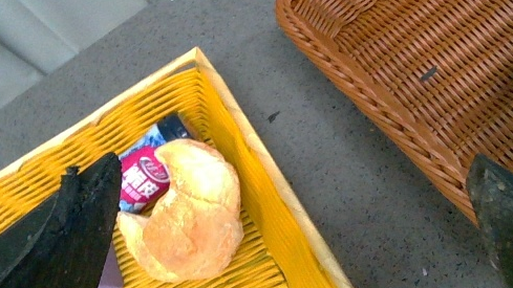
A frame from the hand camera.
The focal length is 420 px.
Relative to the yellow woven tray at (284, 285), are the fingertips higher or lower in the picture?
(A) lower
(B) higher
B
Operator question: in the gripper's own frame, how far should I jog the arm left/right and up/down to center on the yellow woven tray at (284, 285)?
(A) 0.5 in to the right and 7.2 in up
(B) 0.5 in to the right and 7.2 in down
B
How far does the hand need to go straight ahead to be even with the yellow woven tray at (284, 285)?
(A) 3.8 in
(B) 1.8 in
A
